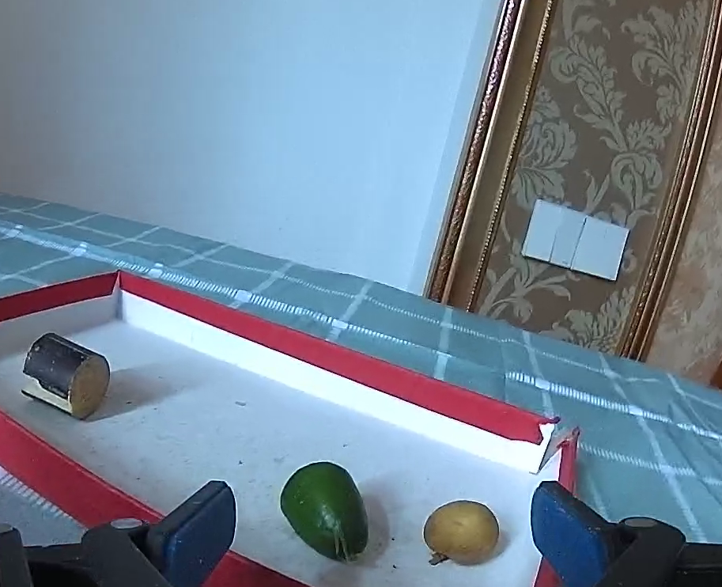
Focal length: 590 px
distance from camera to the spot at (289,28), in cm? 83.1 cm
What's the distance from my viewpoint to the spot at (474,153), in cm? 80.6 cm
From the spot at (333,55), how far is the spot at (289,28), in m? 0.079 m
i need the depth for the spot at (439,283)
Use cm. 85.3 cm
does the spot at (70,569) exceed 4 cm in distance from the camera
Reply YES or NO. YES
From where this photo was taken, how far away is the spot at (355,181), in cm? 89.9 cm
